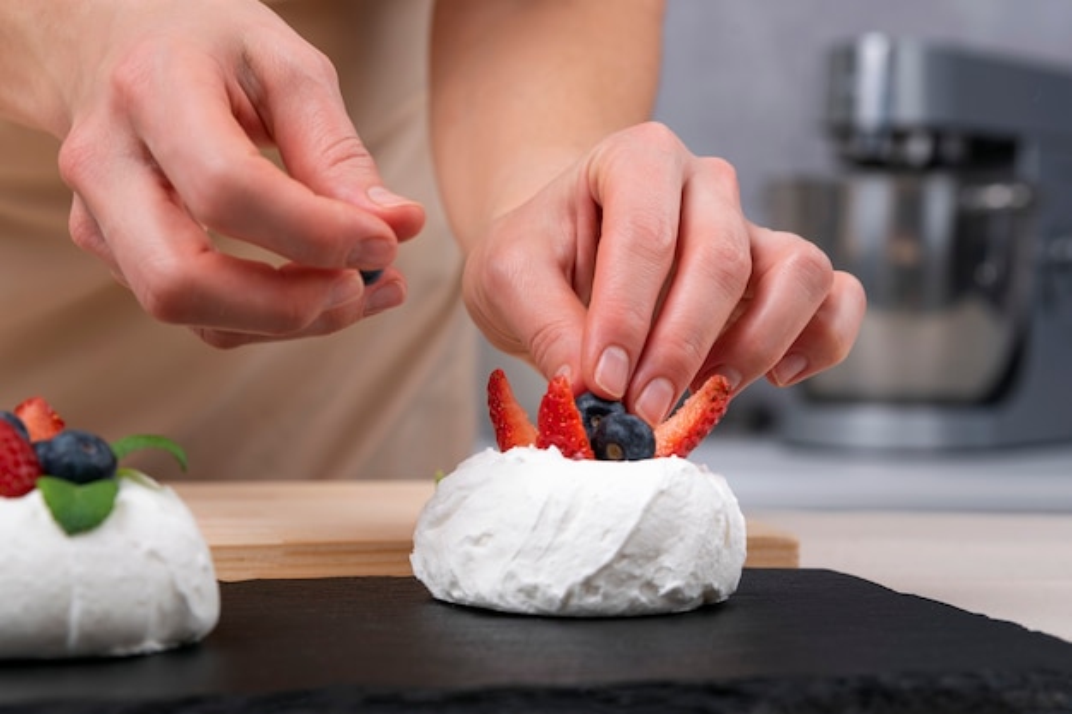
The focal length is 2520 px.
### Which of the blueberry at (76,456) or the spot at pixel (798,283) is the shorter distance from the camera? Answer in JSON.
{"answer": "blueberry at (76,456)"}

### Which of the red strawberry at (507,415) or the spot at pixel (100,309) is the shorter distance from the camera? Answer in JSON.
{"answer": "red strawberry at (507,415)"}

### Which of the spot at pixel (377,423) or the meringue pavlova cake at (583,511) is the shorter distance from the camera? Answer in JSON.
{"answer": "meringue pavlova cake at (583,511)"}

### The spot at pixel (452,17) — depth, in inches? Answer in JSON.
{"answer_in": 31.3}

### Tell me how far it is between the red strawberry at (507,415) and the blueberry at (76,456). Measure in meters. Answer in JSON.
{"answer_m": 0.135}

